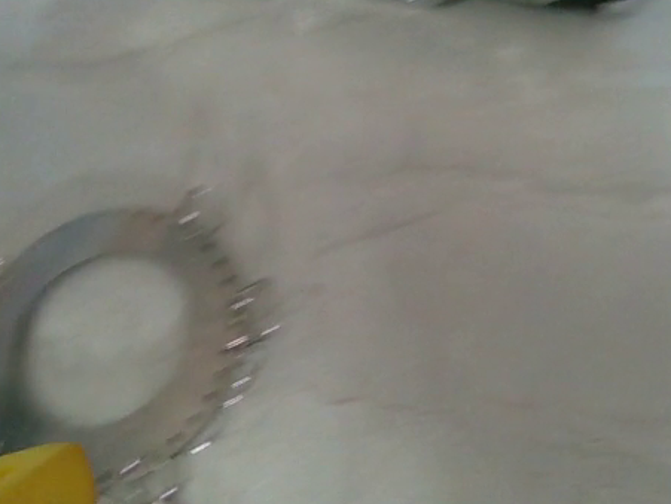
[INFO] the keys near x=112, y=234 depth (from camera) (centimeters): 31
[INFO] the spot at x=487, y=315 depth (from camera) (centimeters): 26
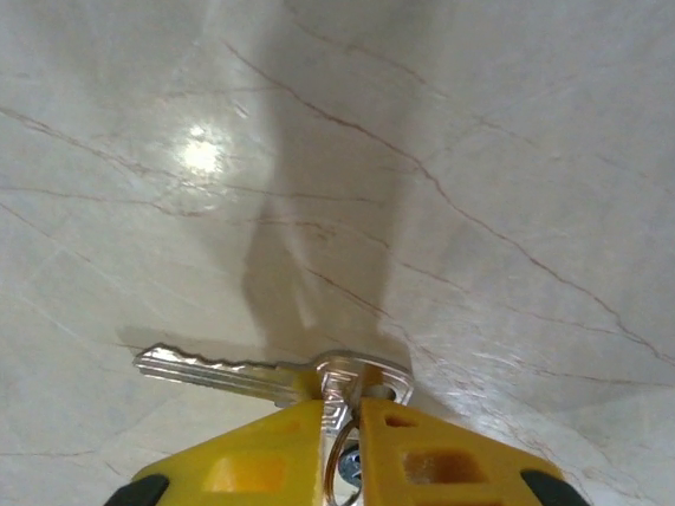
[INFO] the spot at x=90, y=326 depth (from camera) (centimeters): 9
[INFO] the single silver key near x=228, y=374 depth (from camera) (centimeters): 9
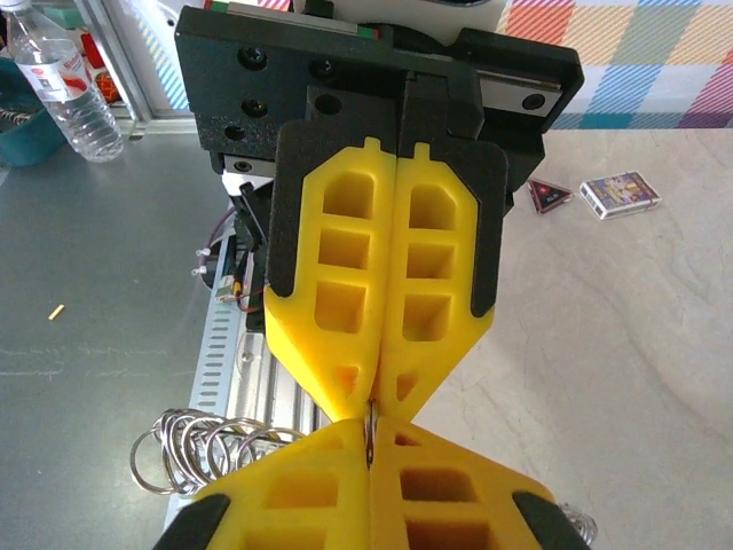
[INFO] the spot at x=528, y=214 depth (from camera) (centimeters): 62
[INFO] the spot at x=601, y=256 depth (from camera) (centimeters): 58
